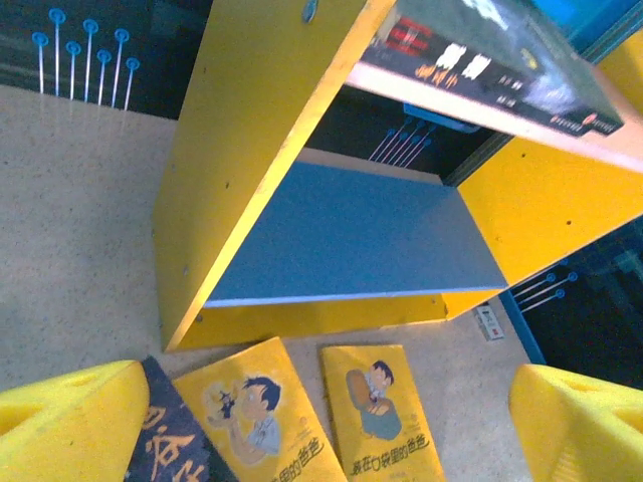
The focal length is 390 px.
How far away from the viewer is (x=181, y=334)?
41.2 cm

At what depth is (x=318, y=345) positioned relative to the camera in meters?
0.56

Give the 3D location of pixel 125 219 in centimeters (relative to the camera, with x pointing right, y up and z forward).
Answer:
(-26.2, 2.8, 52.0)

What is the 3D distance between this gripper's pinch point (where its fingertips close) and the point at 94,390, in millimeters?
49

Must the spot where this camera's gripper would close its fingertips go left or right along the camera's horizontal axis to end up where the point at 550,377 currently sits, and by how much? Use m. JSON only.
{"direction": "right", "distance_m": 0.046}

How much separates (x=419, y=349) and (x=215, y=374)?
1.142 ft

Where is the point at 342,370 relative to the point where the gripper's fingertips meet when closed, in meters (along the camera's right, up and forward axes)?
(0.028, -0.146, 0.451)

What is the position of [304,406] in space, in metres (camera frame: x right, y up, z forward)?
(-0.020, -0.202, 0.475)

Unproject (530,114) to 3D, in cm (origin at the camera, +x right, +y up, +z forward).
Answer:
(13.3, 7.9, 24.5)

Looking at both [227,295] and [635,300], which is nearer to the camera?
[227,295]

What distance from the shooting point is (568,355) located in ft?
2.56

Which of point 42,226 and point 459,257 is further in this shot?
point 459,257

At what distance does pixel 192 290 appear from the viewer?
1.158 ft

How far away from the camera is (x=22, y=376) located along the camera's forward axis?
379mm

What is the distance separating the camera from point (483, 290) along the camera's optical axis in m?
0.60

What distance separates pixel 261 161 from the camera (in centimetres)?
23.2

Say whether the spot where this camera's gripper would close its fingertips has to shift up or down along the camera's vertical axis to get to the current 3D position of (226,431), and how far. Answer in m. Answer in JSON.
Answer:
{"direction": "down", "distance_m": 0.176}

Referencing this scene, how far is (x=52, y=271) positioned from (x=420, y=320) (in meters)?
0.54

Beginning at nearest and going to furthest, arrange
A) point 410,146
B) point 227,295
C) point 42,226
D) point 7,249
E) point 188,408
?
point 227,295, point 188,408, point 7,249, point 42,226, point 410,146

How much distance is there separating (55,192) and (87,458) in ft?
1.72

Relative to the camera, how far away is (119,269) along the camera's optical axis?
0.48 m

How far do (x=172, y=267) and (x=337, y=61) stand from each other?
0.32m

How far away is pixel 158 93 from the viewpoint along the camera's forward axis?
24.17 inches

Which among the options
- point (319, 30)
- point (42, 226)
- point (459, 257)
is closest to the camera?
point (319, 30)

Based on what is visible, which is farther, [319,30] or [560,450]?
[319,30]

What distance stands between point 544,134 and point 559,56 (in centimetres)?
5.3

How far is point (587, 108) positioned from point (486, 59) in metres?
0.10
